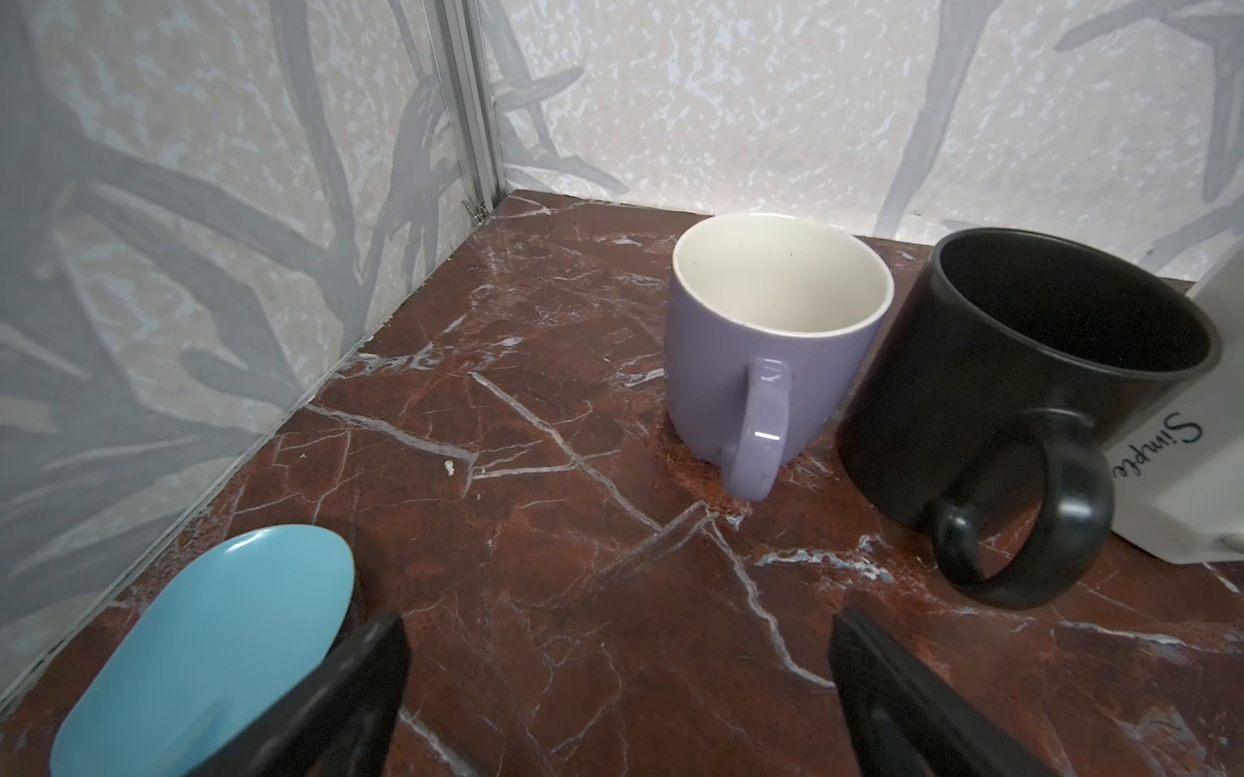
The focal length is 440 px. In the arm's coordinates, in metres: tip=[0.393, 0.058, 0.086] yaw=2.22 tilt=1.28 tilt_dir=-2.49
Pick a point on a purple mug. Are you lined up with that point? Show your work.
Purple mug: at (779, 289)
Going straight down, the gripper lands at: (617, 726)
Offset right in the image ≈ 0.084 m
Offset up in the image ≈ 0.159 m
Image right, in the arm's axes = (cos(yaw), sin(yaw)) = (cos(2.22), sin(2.22)) = (-0.605, 0.797)
Image up, in the arm's axes = (-sin(yaw), cos(yaw)) = (-0.797, -0.605)
Move = offset right × image right + offset up × image up = 0.084 × (-0.605, 0.797) + 0.159 × (-0.797, -0.605) = (-0.178, -0.029) m
New position = tip + move = (0.393, 0.058) + (-0.178, -0.029) = (0.215, 0.029) m
Length of the move = √((-0.178)² + (-0.029)²) = 0.180 m
Lined up (within 0.02 m)? 0.180 ≥ 0.02, so no
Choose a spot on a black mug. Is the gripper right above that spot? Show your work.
Black mug: at (935, 451)
Going straight down, the gripper lands at: (617, 726)
Offset right in the image ≈ 0.122 m
Offset up in the image ≈ 0.071 m
Image right, in the arm's axes = (cos(yaw), sin(yaw)) = (cos(2.22), sin(2.22)) = (-0.605, 0.797)
Image up, in the arm's axes = (-sin(yaw), cos(yaw)) = (-0.797, -0.605)
Move = offset right × image right + offset up × image up = 0.122 × (-0.605, 0.797) + 0.071 × (-0.797, -0.605) = (-0.130, 0.054) m
New position = tip + move = (0.393, 0.058) + (-0.130, 0.054) = (0.263, 0.112) m
Length of the move = √((-0.130)² + 0.054²) = 0.141 m
Lined up (within 0.02 m)? 0.141 ≥ 0.02, so no
